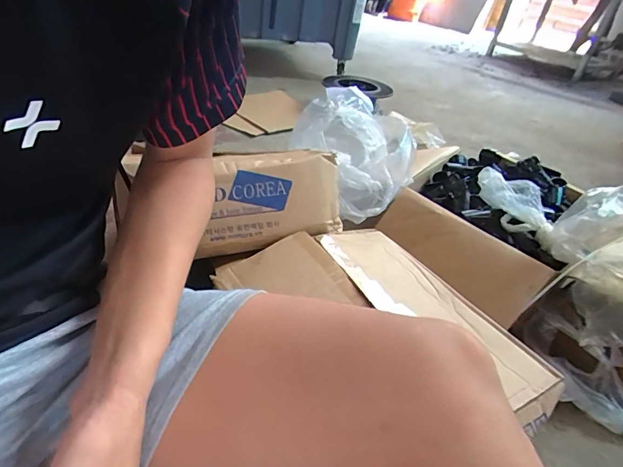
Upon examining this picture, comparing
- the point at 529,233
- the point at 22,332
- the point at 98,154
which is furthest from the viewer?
the point at 529,233

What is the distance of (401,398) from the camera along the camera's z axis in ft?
1.00

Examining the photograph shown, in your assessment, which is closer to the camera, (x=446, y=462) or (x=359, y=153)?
(x=446, y=462)

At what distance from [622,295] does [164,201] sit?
56.4 cm

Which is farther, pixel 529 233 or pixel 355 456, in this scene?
pixel 529 233

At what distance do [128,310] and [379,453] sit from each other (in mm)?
213

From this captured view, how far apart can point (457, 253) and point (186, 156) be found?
47.6cm

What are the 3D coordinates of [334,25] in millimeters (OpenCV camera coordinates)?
(95, -880, 1747)

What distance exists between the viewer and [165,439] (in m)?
0.32

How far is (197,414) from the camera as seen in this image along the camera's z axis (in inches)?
12.84

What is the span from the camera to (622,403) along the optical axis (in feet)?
1.83

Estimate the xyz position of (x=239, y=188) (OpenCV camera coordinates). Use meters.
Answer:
(-0.097, -0.060, 0.540)

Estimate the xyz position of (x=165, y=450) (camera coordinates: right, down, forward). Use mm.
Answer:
(-116, 172, 318)

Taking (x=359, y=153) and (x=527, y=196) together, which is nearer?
(x=527, y=196)

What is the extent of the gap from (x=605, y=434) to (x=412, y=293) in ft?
1.00

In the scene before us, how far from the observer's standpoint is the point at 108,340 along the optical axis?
287mm

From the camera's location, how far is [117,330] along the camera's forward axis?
0.948 feet

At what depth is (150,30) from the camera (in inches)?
8.63

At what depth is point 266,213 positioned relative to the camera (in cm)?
55.8

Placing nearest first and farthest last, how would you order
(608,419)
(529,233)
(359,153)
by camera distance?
(608,419) → (529,233) → (359,153)

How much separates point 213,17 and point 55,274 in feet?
0.72

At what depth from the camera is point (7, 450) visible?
0.28 meters

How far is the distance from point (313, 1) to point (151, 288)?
1.68m
